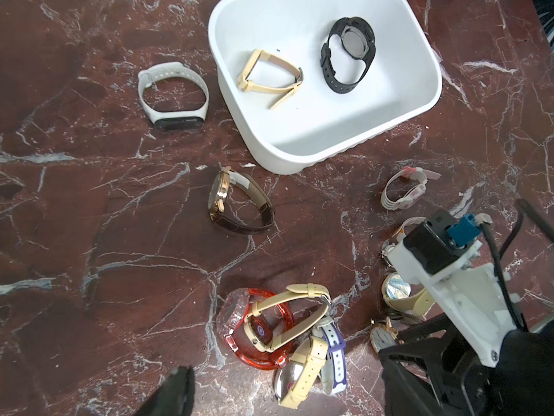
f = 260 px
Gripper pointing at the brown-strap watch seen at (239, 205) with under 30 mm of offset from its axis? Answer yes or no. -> no
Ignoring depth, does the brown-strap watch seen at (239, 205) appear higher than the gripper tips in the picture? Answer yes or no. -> yes
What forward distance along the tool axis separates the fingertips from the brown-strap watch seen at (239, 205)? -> ~194 mm
